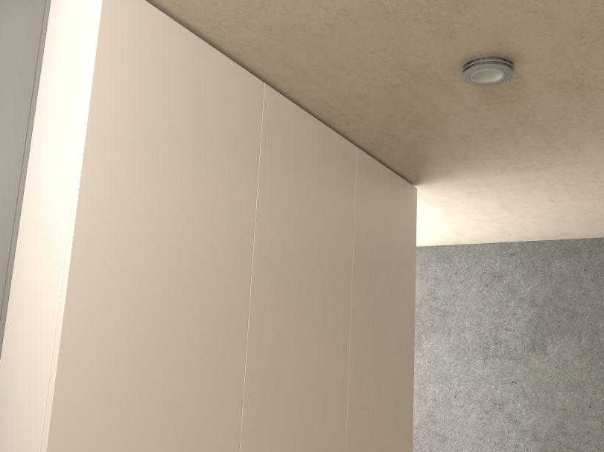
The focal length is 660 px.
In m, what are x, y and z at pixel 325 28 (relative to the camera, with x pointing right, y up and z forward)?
(0.08, 0.64, 2.13)

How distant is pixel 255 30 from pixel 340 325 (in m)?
1.37

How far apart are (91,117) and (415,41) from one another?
107 cm

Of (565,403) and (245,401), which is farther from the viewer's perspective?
(565,403)

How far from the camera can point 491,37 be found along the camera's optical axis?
2131mm

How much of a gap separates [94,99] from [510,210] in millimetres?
3192

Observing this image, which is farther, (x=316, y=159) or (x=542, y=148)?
(x=542, y=148)

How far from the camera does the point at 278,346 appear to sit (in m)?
2.49

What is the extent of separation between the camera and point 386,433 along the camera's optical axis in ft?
10.8

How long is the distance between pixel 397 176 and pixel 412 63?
131 centimetres

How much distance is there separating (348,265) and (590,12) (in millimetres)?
1494

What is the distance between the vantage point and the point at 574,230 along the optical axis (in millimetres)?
4802

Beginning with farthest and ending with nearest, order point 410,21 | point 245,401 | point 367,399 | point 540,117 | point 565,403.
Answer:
point 565,403
point 367,399
point 540,117
point 245,401
point 410,21

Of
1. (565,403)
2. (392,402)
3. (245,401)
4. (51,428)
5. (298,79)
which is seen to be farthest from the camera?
(565,403)

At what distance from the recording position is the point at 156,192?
198 cm

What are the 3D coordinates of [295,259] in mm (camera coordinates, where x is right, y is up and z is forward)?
(-27, -135, 2635)

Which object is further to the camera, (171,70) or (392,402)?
(392,402)

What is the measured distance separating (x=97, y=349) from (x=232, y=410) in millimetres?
643

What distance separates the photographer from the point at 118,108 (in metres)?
1.86

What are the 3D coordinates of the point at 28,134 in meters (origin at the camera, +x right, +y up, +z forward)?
(-0.77, 0.26, 1.87)

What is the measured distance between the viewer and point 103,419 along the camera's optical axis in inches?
68.8

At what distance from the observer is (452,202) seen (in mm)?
4195

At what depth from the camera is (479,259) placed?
5.42 metres
